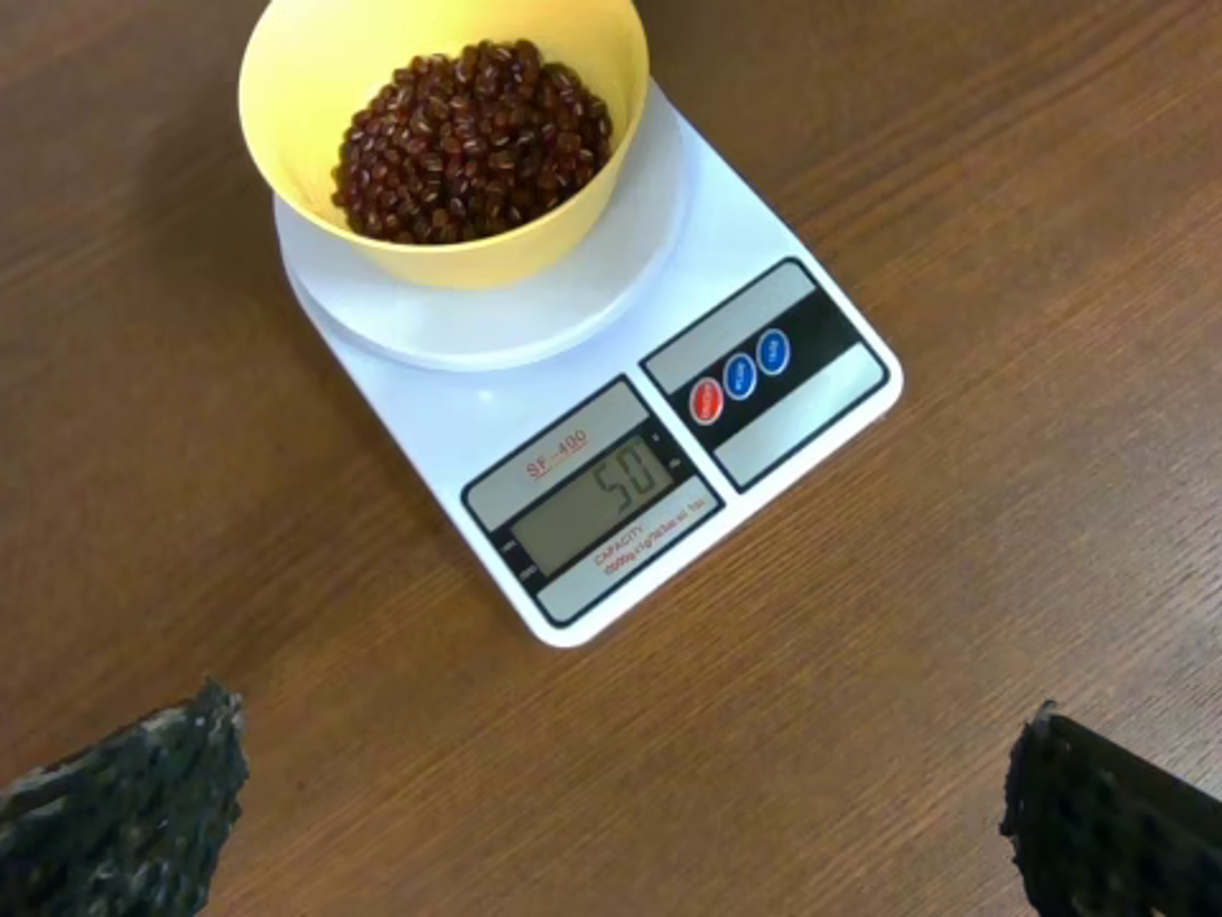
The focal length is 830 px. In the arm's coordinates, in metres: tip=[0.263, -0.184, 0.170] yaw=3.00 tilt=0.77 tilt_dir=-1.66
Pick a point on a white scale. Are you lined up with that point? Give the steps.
White scale: pixel (612, 398)
Going straight down, the gripper lands at: (662, 740)
Offset right in the image ≈ -0.016 m
Offset up in the image ≈ 0.108 m
Image right, in the arm's axes = (cos(yaw), sin(yaw)) = (cos(3.00), sin(3.00)) = (-0.990, 0.141)
Image up, in the arm's axes = (-sin(yaw), cos(yaw)) = (-0.141, -0.990)
Move = offset right · image right + offset up · image up = -0.016 · (-0.990, 0.141) + 0.108 · (-0.141, -0.990) = (0.001, -0.109) m
Goal = tip + move = (0.263, -0.184) + (0.001, -0.109) = (0.264, -0.293) m
Distance to move = √(0.001² + (-0.109)²) = 0.109 m
Lined up (within 0.02 m)? 0.109 ≥ 0.02, so no
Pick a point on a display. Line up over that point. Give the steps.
Display: pixel (622, 482)
Going straight down, the gripper lands at: (662, 740)
Offset right in the image ≈ -0.012 m
Offset up in the image ≈ 0.080 m
Image right, in the arm's axes = (cos(yaw), sin(yaw)) = (cos(3.00), sin(3.00)) = (-0.990, 0.141)
Image up, in the arm's axes = (-sin(yaw), cos(yaw)) = (-0.141, -0.990)
Move = offset right · image right + offset up · image up = -0.012 · (-0.990, 0.141) + 0.080 · (-0.141, -0.990) = (0.001, -0.081) m
Goal = tip + move = (0.263, -0.184) + (0.001, -0.081) = (0.264, -0.265) m
Distance to move = √(0.001² + (-0.081)²) = 0.081 m
Lined up to begin with (within 0.02 m)? 0.081 ≥ 0.02, so no
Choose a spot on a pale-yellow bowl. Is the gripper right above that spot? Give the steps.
Pale-yellow bowl: pixel (327, 49)
Going straight down, the gripper lands at: (662, 740)
Offset right in the image ≈ -0.107 m
Offset up in the image ≈ 0.211 m
Image right, in the arm's axes = (cos(yaw), sin(yaw)) = (cos(3.00), sin(3.00)) = (-0.990, 0.141)
Image up, in the arm's axes = (-sin(yaw), cos(yaw)) = (-0.141, -0.990)
Move = offset right · image right + offset up · image up = -0.107 · (-0.990, 0.141) + 0.211 · (-0.141, -0.990) = (0.076, -0.224) m
Goal = tip + move = (0.263, -0.184) + (0.076, -0.224) = (0.339, -0.408) m
Distance to move = √(0.076² + (-0.224)²) = 0.237 m
Lined up (within 0.02 m)? 0.237 ≥ 0.02, so no
